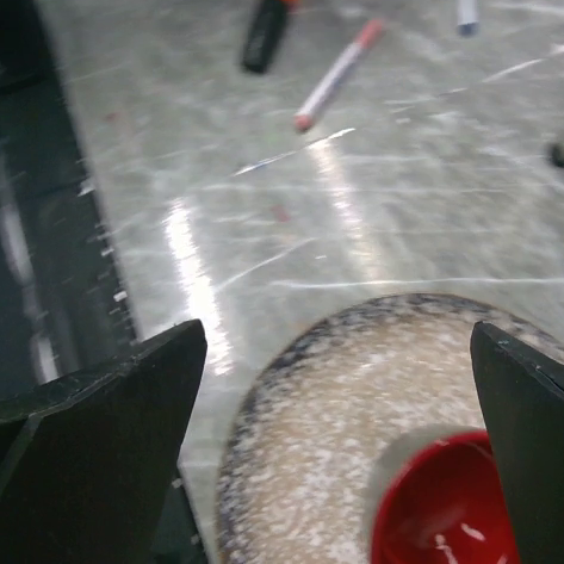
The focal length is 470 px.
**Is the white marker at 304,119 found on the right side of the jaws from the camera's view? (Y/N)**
N

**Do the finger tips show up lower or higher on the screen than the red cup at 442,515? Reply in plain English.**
In the photo, the finger tips appear higher than the red cup at 442,515.

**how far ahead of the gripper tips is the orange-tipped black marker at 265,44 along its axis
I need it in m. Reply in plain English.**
The remaining forward travel before the fingers are even with the orange-tipped black marker at 265,44 is 0.321 m.

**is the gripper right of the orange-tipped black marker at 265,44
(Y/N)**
Y

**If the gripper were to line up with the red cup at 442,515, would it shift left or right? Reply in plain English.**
The red cup at 442,515 is positioned to the gripper's right.

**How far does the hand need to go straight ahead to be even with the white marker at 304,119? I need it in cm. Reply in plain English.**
The approach depth from the fingertips to the white marker at 304,119 is about 26.4 cm.

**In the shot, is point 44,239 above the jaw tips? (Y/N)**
Y.

